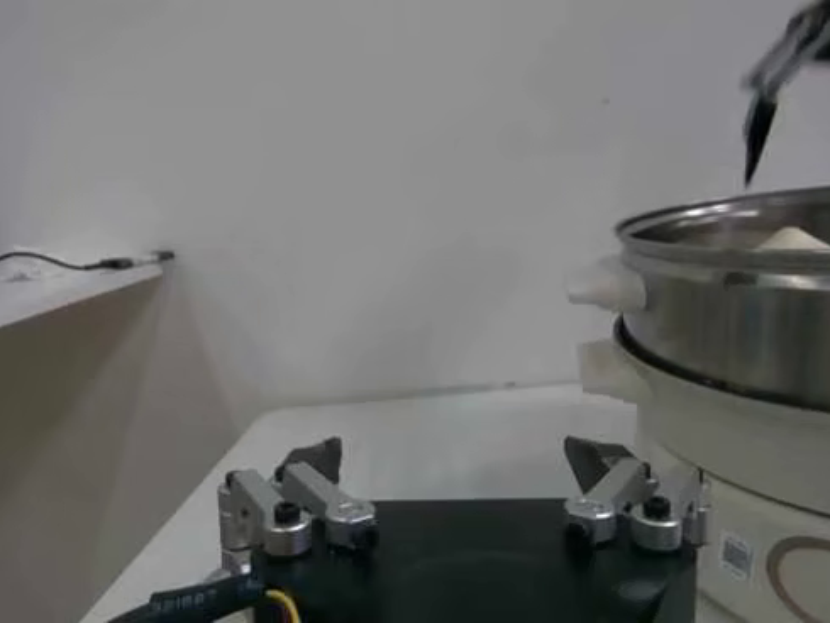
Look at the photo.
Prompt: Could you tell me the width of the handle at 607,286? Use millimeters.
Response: From the image, the width of the handle at 607,286 is estimated at 46 millimeters.

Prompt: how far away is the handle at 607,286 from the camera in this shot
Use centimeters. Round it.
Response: Along the camera's viewing axis, the handle at 607,286 is 34 centimeters out.

